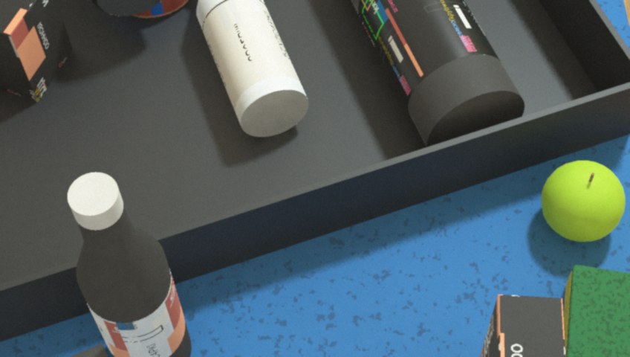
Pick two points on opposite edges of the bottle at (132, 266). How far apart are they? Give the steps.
True span ≈ 5.9 cm
Endpoints: (78, 283), (165, 256)
Span in pixels = √((165 - 78)² + (283 - 256)²) = 91 px
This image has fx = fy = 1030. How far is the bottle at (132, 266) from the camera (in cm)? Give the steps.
Depth = focal length × true span / span in pixels = 1030 × 5.9 / 91 = 66.8 cm
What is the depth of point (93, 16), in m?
0.99
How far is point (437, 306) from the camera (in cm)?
81.9
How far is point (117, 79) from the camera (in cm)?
94.5
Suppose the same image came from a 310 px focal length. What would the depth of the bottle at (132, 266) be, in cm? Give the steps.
Depth = focal length × true span / span in pixels = 310 × 5.9 / 91 = 20.1 cm
